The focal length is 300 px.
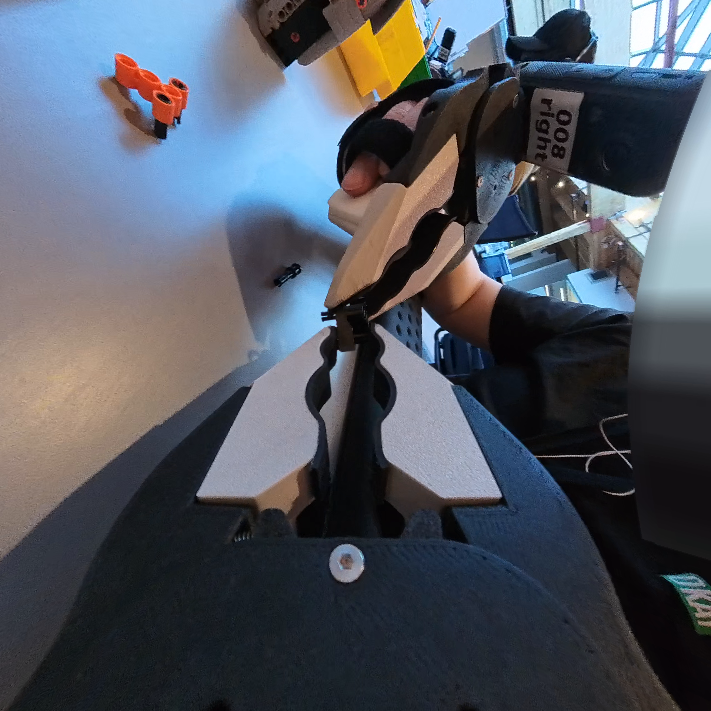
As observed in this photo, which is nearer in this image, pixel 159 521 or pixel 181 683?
pixel 181 683

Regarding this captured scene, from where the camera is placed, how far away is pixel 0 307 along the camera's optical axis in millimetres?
77

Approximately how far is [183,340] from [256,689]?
0.11 m

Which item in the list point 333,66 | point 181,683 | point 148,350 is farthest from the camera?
point 333,66

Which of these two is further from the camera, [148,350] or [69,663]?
[148,350]

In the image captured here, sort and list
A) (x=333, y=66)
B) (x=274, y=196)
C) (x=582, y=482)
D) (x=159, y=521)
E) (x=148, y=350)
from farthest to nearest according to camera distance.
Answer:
(x=333, y=66) → (x=582, y=482) → (x=274, y=196) → (x=148, y=350) → (x=159, y=521)

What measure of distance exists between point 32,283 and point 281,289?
4.27 inches

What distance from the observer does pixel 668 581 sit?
20.8 cm

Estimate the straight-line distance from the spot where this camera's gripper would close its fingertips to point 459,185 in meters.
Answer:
0.11

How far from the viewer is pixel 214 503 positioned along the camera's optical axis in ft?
0.21

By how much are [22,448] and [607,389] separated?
408 mm

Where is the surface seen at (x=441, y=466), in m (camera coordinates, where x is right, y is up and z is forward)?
(0.020, -0.026, 0.070)

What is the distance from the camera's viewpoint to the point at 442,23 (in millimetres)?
2787

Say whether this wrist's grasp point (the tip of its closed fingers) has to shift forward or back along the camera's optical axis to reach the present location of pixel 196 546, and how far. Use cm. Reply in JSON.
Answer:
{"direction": "back", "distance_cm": 9.7}

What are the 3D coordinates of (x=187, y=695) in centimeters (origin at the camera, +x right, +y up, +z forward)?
(-2.1, -4.3, 3.8)

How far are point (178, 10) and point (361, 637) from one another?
27.4 centimetres

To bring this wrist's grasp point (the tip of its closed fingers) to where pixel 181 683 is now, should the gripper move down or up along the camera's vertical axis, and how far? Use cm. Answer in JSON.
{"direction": "down", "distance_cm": 5.7}

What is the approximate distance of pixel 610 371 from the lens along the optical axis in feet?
1.01

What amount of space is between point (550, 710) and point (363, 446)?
0.15 meters

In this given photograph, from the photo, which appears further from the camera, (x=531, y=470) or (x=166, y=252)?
(x=166, y=252)

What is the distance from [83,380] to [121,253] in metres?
0.05

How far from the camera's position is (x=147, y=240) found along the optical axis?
116 millimetres

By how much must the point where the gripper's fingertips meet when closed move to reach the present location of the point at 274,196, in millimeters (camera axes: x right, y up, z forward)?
(-53, 91, 44)

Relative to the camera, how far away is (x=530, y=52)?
43.35 inches

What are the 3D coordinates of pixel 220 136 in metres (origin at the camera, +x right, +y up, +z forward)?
(-0.075, 0.122, 0.166)

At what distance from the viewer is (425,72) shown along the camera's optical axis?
698mm

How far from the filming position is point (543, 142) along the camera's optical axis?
0.17 metres
